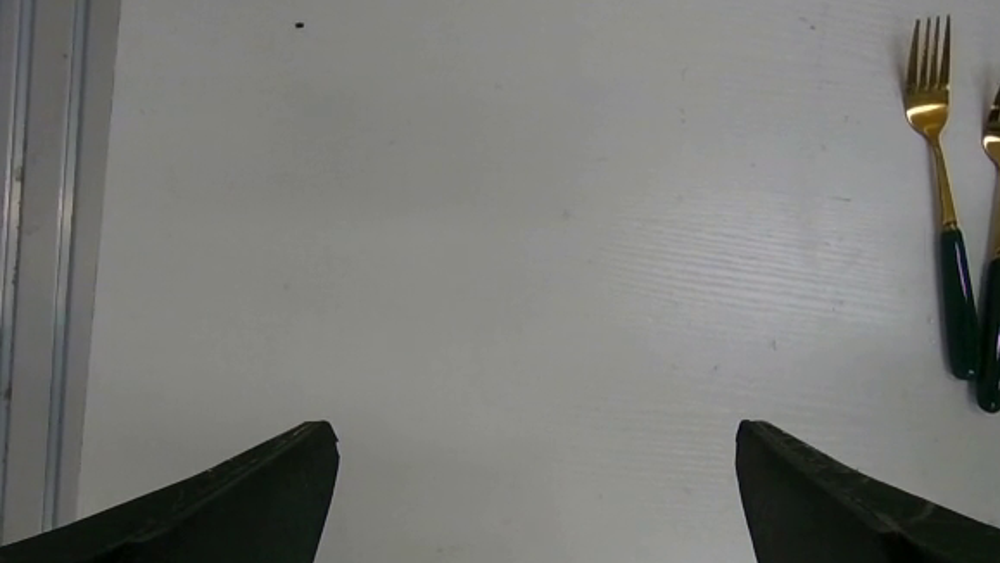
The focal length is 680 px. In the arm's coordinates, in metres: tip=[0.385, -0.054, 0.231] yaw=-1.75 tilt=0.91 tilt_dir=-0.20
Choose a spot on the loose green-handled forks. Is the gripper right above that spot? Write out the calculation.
Loose green-handled forks: at (955, 301)
Spot straight below the gripper: (536, 400)
Gap right in the image ~ 0.225 m
Gap up in the image ~ 0.052 m
Image right, in the arm's axes = (cos(yaw), sin(yaw)) = (cos(-1.75), sin(-1.75)) = (-0.178, -0.984)
Image up, in the arm's axes = (-sin(yaw), cos(yaw)) = (0.984, -0.178)
Move = gap right * image right + gap up * image up = 0.225 * (-0.178, -0.984) + 0.052 * (0.984, -0.178) = (0.011, -0.231) m
Target = tip + move = (0.385, -0.054) + (0.011, -0.231) = (0.396, -0.285) m
Length of the move = sqrt(0.011**2 + (-0.231)**2) = 0.231 m
Lined up (within 0.02 m)? 0.231 >= 0.02, so no
